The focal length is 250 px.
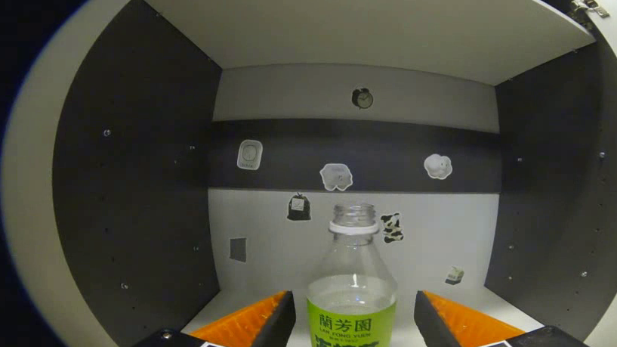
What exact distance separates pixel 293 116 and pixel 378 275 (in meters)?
0.28

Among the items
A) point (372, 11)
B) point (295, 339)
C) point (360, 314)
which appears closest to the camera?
point (360, 314)

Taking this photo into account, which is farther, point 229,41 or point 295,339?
point 229,41

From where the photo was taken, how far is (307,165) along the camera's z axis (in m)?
0.34

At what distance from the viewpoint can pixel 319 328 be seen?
0.397 feet

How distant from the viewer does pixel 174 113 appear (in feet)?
0.85

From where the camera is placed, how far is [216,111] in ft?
1.18

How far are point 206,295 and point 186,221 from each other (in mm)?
140

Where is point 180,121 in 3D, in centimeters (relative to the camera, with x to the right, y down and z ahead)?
(-16.9, -7.8, 27.8)

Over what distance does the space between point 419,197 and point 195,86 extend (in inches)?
14.79

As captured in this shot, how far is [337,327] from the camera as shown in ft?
0.37

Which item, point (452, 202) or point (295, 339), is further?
point (452, 202)

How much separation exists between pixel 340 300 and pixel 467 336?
7.5cm

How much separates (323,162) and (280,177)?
0.216 feet

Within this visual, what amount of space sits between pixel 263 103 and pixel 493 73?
0.37 m

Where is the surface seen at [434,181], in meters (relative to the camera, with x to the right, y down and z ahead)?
(0.188, 0.012, 0.326)

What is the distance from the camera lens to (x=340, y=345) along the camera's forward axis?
11.3 cm

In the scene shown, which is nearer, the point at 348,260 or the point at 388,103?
the point at 348,260

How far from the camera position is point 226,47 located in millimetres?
292

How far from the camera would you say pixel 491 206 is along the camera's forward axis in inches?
12.42

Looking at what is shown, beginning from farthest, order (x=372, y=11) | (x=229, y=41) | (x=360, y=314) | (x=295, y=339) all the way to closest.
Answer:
(x=229, y=41) → (x=295, y=339) → (x=372, y=11) → (x=360, y=314)

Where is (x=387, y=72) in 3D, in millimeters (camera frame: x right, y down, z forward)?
(117, -183, 337)

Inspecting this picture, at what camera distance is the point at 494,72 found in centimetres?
27.0
